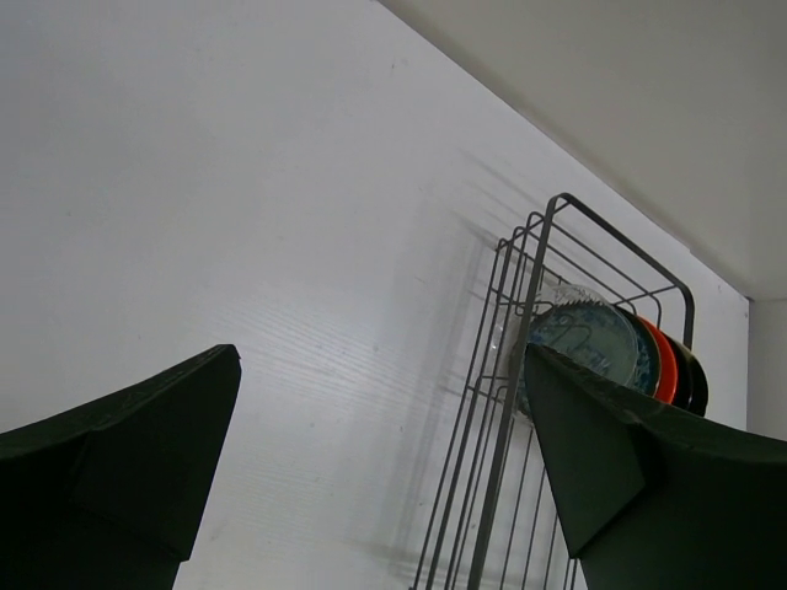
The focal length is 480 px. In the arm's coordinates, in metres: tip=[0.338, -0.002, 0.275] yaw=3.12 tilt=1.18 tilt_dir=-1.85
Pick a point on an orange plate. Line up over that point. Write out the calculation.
Orange plate: at (668, 384)
Where the gripper would land: (208, 387)
Offset right in the image ≈ 0.382 m
Offset up in the image ≈ 0.004 m
Image right, in the arm's axes = (cos(yaw), sin(yaw)) = (cos(3.12), sin(3.12)) = (-1.000, 0.022)
Image up, in the arm's axes = (-sin(yaw), cos(yaw)) = (-0.022, -1.000)
Move = offset right × image right + offset up × image up = 0.382 × (-1.000, 0.022) + 0.004 × (-0.022, -1.000) = (-0.382, 0.004) m
Goal = tip + move = (0.338, -0.002) + (-0.382, 0.004) = (-0.044, 0.002) m
Distance to move = √((-0.382)² + 0.004²) = 0.382 m
Lined up before the move (within 0.02 m)? 0.382 ≥ 0.02, so no
